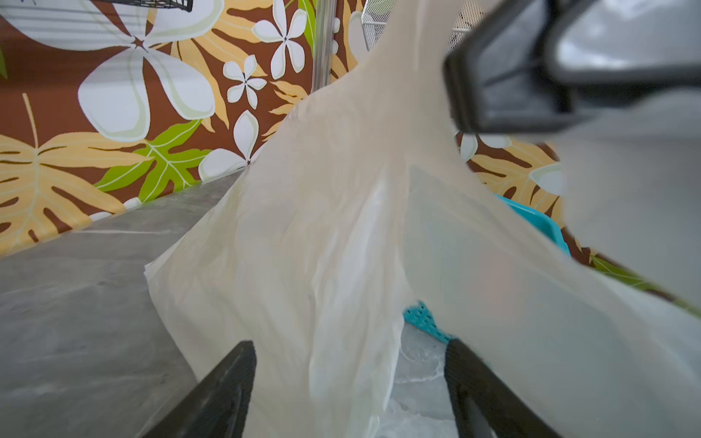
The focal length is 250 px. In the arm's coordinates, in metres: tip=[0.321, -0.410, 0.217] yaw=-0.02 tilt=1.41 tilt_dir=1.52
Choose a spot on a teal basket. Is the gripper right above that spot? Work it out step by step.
Teal basket: pixel (417, 315)
Going straight down, the gripper lands at: (349, 355)
Gap right in the image ≈ 0.116 m
Gap up in the image ≈ 0.136 m
Image right, in the arm's axes = (cos(yaw), sin(yaw)) = (cos(-0.02), sin(-0.02)) = (1.000, -0.020)
Image up, in the arm's axes = (-sin(yaw), cos(yaw)) = (0.020, 1.000)
Move = gap right × image right + gap up × image up = 0.116 × (1.000, -0.020) + 0.136 × (0.020, 1.000) = (0.119, 0.134) m
Target = tip + move = (0.321, -0.410) + (0.119, 0.134) = (0.440, -0.276) m
Distance to move = √(0.119² + 0.134²) = 0.179 m
Lined up (within 0.02 m)? 0.179 ≥ 0.02, so no
